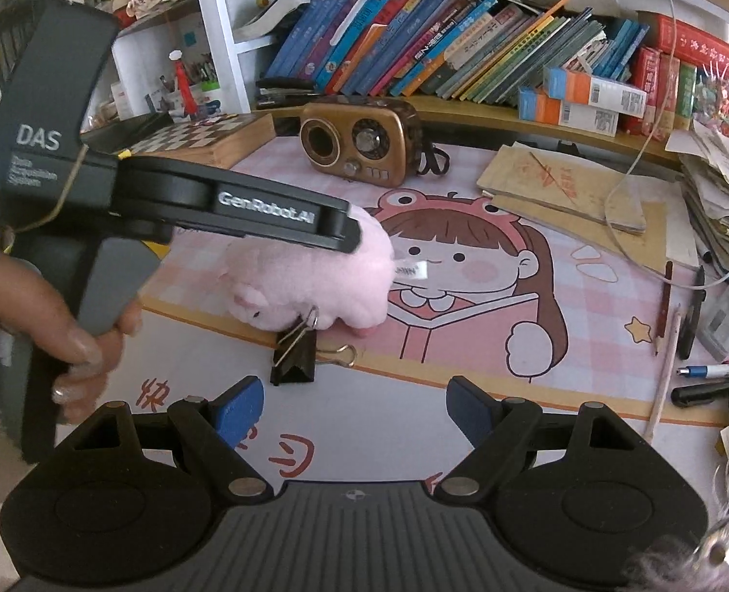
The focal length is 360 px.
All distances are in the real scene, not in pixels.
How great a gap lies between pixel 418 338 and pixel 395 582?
195 millimetres

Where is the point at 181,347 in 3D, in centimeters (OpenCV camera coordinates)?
(-13.3, 3.8, 23.9)

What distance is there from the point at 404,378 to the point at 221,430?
13.3cm

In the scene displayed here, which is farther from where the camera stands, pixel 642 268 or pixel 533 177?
pixel 533 177

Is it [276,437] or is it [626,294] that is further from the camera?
[626,294]

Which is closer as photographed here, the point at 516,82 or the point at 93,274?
the point at 93,274

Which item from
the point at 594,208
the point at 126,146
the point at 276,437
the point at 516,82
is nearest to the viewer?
the point at 276,437

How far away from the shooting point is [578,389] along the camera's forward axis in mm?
186

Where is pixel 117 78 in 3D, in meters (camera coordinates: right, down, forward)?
(-0.855, -0.764, 0.875)

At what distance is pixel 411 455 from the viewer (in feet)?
0.570

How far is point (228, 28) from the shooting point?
432mm

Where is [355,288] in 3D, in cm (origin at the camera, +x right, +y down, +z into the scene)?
(-0.5, -0.4, 20.0)

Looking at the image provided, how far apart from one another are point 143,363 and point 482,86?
54.0 cm

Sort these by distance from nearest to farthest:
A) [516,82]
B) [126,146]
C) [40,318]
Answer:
1. [40,318]
2. [516,82]
3. [126,146]

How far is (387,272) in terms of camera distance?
210 millimetres

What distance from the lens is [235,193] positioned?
11.4 cm

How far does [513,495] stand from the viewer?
5.0 cm

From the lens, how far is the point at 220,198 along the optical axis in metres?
0.110

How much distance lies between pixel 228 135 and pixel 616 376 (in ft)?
1.700

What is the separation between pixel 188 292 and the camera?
0.924ft

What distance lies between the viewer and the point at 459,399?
11.9cm

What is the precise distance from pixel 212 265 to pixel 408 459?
0.236m

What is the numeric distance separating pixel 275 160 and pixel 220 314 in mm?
286
